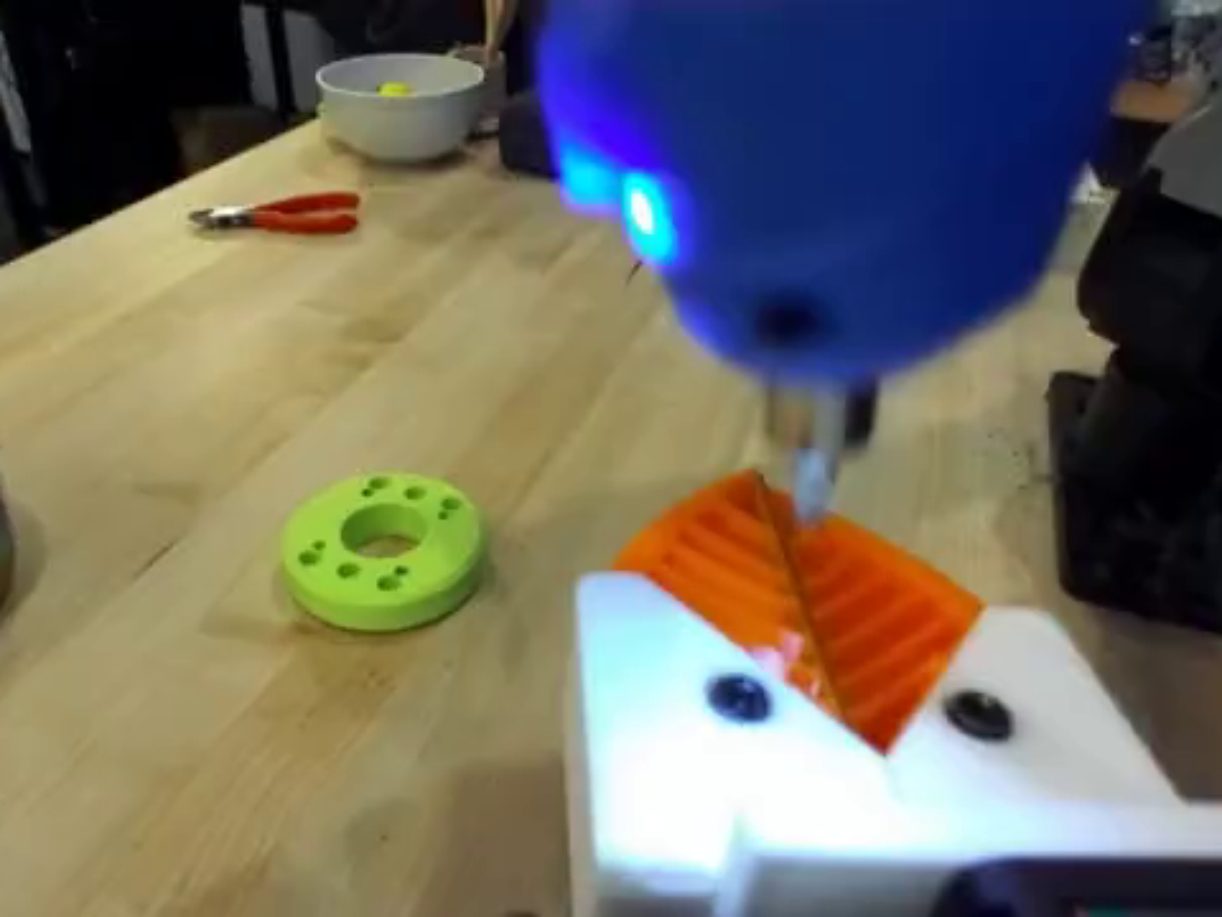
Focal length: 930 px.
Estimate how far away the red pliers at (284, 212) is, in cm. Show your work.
Actual size ≈ 13.0 cm
Edge pixels: (192, 212), (357, 212)
Size in the image = 357 − 192 = 165 px
Depth = focal length × actual size ÷ size in the image = 930 × 13.0 ÷ 165 = 73.3 cm
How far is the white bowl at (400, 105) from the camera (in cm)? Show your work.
Actual size ≈ 14.4 cm
Edge pixels: (319, 109), (482, 109)
Size in the image = 482 − 319 = 163 px
Depth = focal length × actual size ÷ size in the image = 930 × 14.4 ÷ 163 = 82.2 cm
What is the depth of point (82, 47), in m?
2.065
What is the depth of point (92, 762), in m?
0.333
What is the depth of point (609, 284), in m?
0.660
